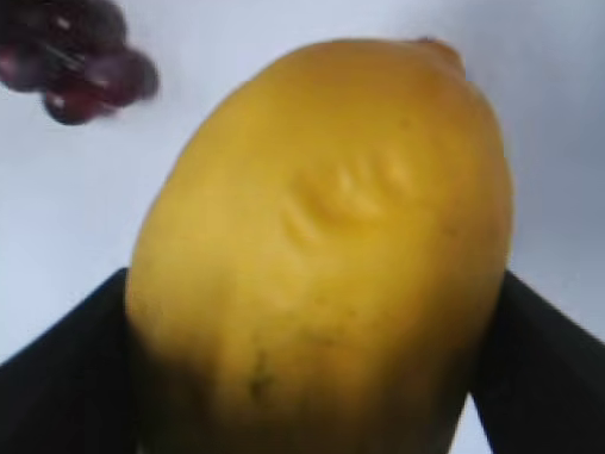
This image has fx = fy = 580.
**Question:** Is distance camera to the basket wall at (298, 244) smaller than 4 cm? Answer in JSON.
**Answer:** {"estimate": null}

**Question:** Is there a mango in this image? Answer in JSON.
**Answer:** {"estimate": true}

